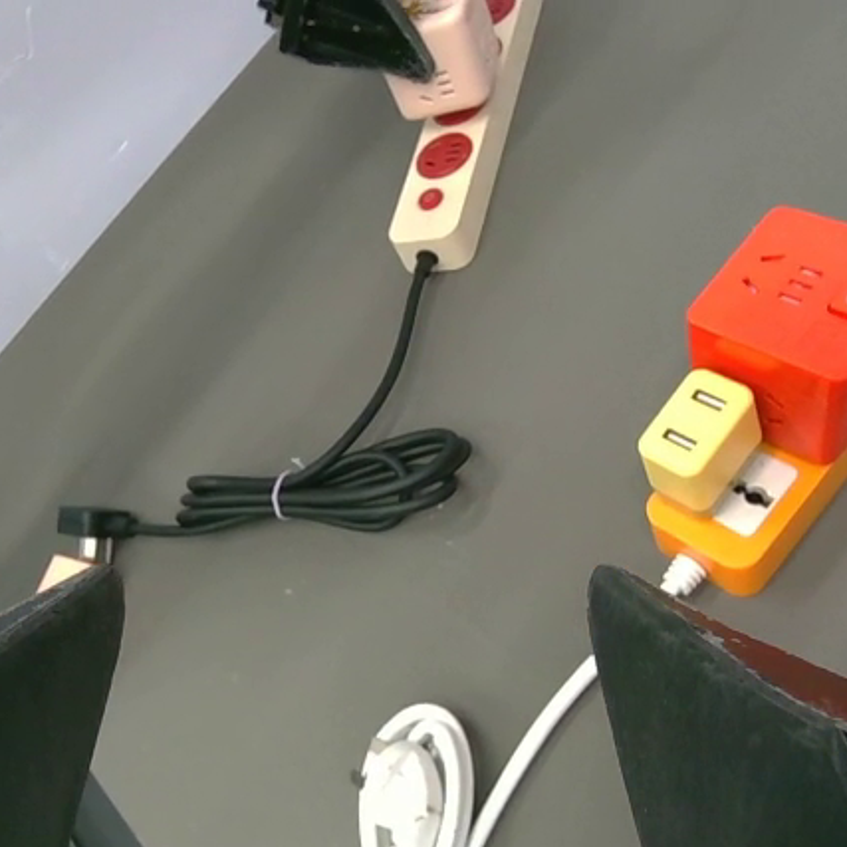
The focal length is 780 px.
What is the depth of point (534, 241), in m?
0.45
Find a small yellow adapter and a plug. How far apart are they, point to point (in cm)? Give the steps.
Small yellow adapter: at (699, 435), depth: about 27.4 cm
Plug: at (812, 322), depth: about 25.5 cm
Gap in the image plane: about 4.7 cm
Depth gap = 27.4 - 25.5 = 1.9 cm
Distance = sqrt(gap in the image plane^2 + depth gap^2) = sqrt(4.7^2 + 1.9^2) = 5.1 cm
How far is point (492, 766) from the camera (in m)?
0.33
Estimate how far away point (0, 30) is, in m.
0.62
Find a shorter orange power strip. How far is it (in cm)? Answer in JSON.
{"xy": [752, 530], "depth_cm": 29.4}
